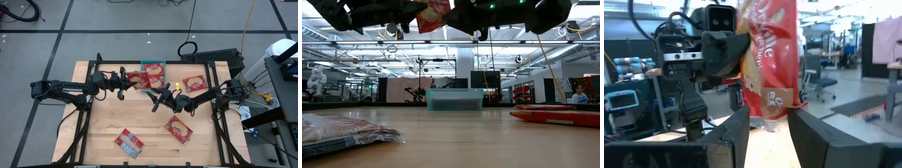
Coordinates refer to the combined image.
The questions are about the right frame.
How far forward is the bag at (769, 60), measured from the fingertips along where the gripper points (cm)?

About 1.0 centimeters along the axis.

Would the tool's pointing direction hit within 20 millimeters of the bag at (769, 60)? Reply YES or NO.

NO

